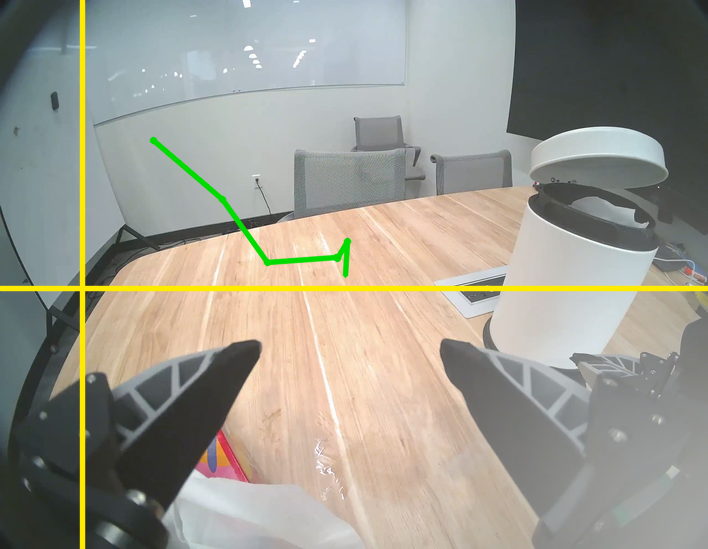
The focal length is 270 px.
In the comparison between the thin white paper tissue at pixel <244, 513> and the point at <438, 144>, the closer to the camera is the thin white paper tissue at pixel <244, 513>.
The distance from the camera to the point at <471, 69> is 1.54 metres.
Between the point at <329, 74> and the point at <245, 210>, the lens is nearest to the point at <329, 74>.
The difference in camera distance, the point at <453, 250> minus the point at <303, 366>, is 0.28 metres.
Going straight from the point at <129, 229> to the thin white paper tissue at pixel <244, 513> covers 2.84 metres.
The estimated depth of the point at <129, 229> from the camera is 2.15 metres.
